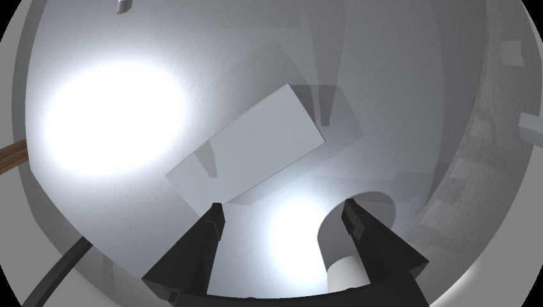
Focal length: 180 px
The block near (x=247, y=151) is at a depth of 131 millimetres.
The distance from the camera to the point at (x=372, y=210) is 185 millimetres.
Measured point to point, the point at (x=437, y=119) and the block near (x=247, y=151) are 216 millimetres apart.
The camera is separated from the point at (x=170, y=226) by 197 millimetres.
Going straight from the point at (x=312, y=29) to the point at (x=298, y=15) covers 18 millimetres.
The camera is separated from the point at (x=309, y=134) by 127 millimetres.
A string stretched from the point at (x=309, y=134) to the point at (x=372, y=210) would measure 135 millimetres.
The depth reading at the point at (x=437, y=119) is 150 millimetres.
